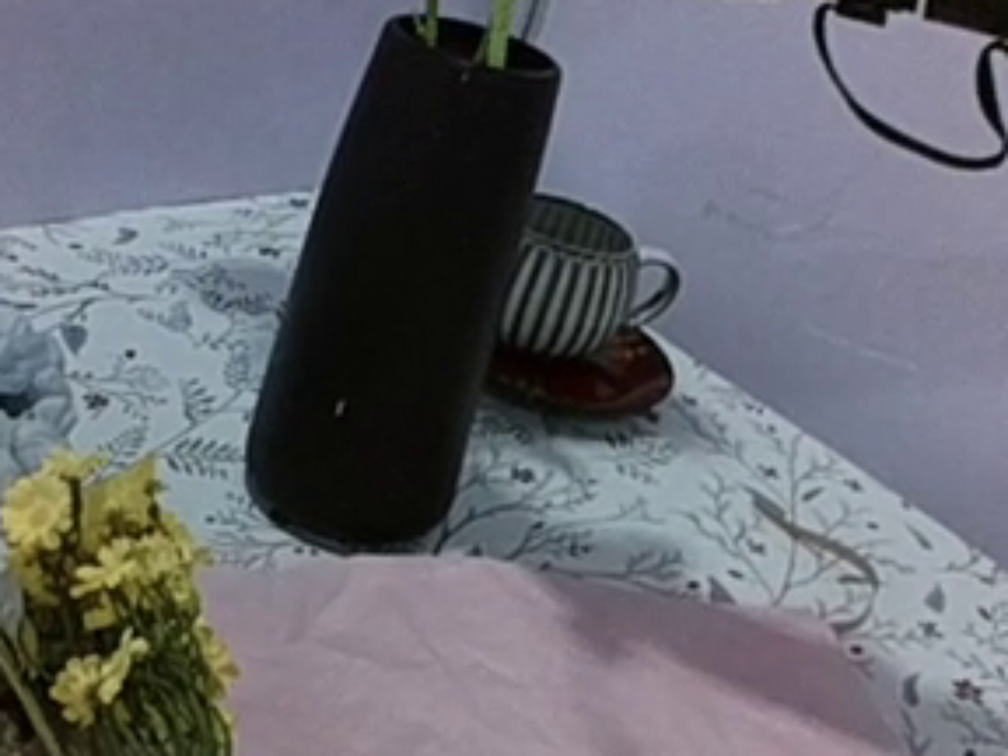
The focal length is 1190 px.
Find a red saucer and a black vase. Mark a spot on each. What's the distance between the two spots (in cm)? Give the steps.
Red saucer: pixel (631, 379), depth ≈ 68.8 cm
Black vase: pixel (372, 379), depth ≈ 46.6 cm
Gap in the image plane ≈ 13.2 cm
Depth gap = 68.8 − 46.6 = 22.2 cm
Straight-line distance = √(gap in the image plane² + depth gap²) = √(13.2² + 22.2²) = 25.8 cm
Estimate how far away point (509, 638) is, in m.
0.467
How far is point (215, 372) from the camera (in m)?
0.596
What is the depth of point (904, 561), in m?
0.639
